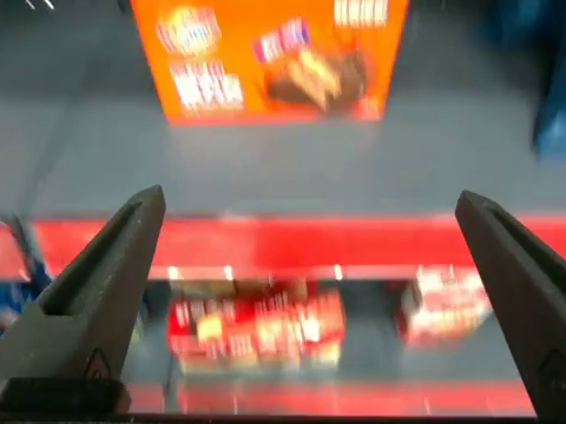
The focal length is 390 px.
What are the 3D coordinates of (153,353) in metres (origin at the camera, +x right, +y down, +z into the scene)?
(-0.196, 0.216, 0.586)

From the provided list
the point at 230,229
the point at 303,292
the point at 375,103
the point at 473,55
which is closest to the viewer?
the point at 230,229

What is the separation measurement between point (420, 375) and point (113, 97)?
1.752 ft

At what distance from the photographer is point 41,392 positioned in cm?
5.9

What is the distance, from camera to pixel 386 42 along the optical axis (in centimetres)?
25.9

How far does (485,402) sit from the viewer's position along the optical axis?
1.764 ft

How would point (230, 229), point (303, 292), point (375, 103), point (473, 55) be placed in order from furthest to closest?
point (303, 292) → point (473, 55) → point (375, 103) → point (230, 229)

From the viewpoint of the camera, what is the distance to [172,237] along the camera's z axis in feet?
0.821

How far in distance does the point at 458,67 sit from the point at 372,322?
1.306 ft

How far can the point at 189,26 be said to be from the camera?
25.2 cm

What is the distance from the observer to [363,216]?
0.803ft

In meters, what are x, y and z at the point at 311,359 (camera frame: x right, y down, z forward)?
(0.043, 0.216, 0.560)

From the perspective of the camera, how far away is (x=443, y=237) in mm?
251

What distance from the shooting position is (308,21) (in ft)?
0.815

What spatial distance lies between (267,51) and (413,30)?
0.214 m

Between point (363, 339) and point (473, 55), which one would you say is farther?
point (363, 339)

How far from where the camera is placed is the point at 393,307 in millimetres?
617

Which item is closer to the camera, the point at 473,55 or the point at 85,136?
the point at 85,136

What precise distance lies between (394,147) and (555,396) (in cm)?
22.4

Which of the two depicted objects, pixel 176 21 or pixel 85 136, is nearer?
pixel 176 21

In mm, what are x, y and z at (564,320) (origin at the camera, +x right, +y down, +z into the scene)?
(56, 22, 75)

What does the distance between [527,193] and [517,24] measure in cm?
20.0

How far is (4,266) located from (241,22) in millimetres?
232
